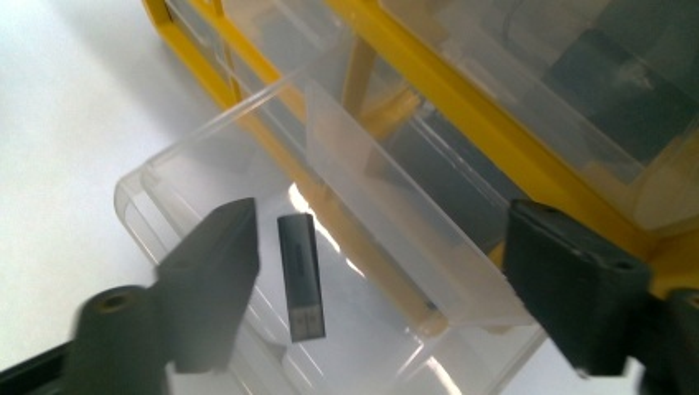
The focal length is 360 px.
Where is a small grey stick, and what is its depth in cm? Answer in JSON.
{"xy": [300, 278], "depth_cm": 17.2}
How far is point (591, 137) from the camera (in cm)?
10.0
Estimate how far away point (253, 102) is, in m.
0.116
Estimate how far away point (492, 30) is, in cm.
10.3
